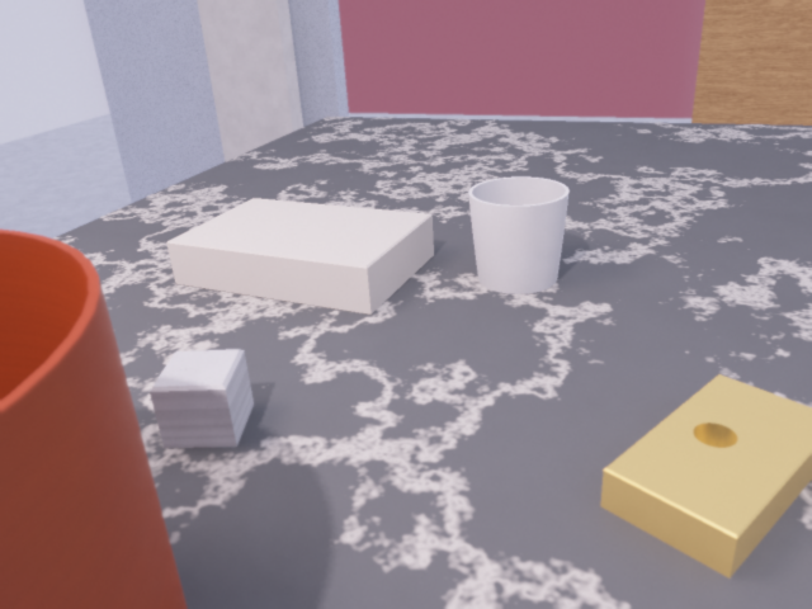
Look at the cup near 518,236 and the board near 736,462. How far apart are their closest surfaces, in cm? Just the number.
11.3
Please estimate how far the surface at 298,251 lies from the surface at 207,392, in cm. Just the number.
12.5
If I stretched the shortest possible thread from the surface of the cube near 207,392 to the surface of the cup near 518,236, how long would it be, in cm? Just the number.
13.7
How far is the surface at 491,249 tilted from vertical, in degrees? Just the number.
5
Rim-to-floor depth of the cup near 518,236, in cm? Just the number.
4.5
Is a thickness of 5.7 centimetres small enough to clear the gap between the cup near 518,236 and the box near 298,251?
No.
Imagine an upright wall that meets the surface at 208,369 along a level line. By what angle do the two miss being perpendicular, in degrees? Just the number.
0
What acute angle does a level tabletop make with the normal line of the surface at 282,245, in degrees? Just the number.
90
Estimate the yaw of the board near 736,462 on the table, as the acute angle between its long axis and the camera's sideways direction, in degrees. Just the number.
42
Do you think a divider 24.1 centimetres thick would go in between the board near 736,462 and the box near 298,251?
No.
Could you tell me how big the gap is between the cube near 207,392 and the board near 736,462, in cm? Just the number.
12.5
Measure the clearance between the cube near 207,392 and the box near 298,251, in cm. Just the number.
8.4
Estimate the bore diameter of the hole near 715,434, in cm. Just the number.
1.3
